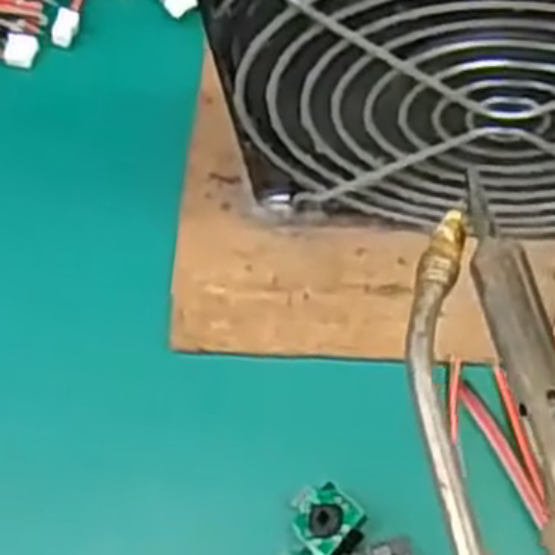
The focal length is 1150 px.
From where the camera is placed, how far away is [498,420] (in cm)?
27.7

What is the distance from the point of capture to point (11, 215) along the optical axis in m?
0.316

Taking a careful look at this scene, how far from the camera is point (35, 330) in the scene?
301 mm

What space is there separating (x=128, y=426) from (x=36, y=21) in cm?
11.9

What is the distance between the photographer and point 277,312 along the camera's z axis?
0.956ft

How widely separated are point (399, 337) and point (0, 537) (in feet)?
0.354

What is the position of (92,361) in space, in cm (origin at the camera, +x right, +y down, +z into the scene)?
(-4.6, 2.1, 29.6)

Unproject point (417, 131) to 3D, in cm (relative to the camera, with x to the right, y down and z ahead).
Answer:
(3.0, -3.2, 24.9)

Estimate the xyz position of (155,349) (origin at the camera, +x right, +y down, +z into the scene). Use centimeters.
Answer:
(-3.0, 1.8, 29.5)

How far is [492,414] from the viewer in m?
0.277

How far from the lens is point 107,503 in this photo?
284 millimetres

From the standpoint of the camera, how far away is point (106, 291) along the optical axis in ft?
0.989

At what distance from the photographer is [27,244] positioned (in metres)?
0.312

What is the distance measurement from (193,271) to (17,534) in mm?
77

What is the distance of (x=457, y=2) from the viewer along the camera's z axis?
205 mm
